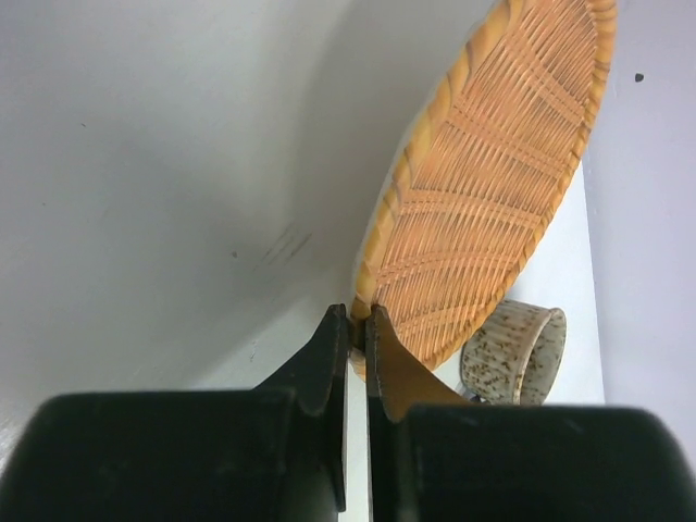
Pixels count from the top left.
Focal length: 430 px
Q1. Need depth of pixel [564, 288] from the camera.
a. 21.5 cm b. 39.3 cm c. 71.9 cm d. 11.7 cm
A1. b. 39.3 cm

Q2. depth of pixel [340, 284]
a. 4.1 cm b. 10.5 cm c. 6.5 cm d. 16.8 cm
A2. d. 16.8 cm

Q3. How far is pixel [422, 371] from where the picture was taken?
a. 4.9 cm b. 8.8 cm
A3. b. 8.8 cm

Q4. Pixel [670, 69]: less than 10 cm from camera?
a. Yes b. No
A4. b. No

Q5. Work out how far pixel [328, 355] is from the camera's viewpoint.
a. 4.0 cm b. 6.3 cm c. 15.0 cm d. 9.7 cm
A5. d. 9.7 cm

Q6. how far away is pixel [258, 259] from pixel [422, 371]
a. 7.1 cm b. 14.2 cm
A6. a. 7.1 cm

